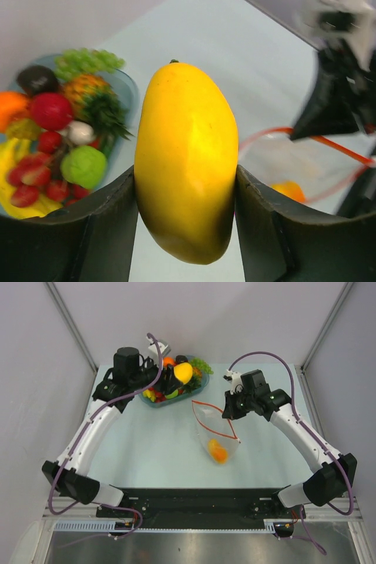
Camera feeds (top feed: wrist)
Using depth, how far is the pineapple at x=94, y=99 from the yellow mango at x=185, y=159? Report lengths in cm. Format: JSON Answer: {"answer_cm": 37.5}
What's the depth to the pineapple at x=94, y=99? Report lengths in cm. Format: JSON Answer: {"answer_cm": 42.3}
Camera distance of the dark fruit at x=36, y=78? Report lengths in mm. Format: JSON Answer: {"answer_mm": 397}
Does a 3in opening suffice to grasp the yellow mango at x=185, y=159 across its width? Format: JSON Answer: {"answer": true}
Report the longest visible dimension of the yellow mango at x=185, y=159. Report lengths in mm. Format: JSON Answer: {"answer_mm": 103}
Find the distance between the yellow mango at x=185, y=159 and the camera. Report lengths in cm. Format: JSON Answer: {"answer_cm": 10.0}
